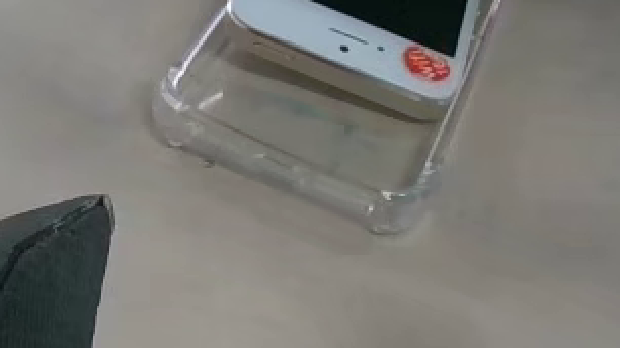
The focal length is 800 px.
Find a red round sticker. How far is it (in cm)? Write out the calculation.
Pixel: (430, 67)
Endpoints: (404, 54), (449, 76)
Size in the image = sqrt((449 - 404)^2 + (76 - 54)^2) = 50 px
Actual size ≈ 1.1 cm
Depth = focal length * actual size / size in the image = 800 * 1.1 / 50 = 17.6 cm
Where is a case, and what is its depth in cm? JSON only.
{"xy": [238, 110], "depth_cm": 16.4}
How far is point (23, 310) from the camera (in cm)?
7.2
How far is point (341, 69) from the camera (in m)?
0.168
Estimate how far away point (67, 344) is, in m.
0.084
